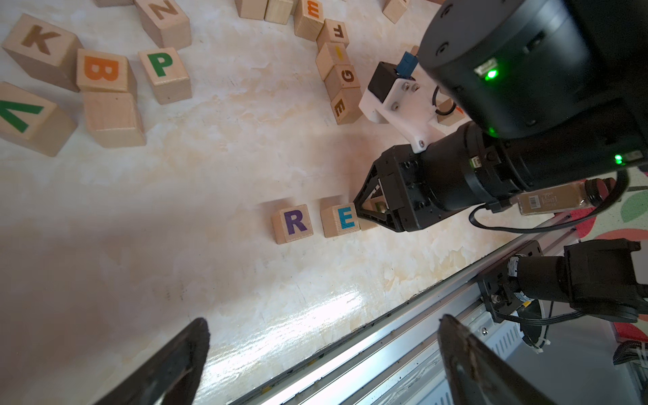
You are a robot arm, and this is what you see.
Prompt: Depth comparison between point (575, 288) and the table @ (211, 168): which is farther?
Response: point (575, 288)

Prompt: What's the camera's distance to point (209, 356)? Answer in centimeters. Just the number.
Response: 18.8

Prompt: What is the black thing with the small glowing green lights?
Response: It is a robot arm with a gripper on its end.

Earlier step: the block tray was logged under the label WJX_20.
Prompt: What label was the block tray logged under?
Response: WJX_20

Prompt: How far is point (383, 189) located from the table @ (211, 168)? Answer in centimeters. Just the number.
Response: 16.3

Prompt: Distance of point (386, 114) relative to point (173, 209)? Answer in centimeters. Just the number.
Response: 20.6

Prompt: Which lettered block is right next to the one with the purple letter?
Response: The block with the blue letter E is right next to it.

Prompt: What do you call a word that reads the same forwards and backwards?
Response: It is called a palindrome.

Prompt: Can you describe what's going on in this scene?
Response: A black robot arm is reaching over a pale, glossy tabletop scattered with wooden letter blocks. Its gripper is down by a short row of blocks near the middle, while other blocks sit toward the top and left. A metal rail runs along the table's edge, and more robot hardware is visible at the right.

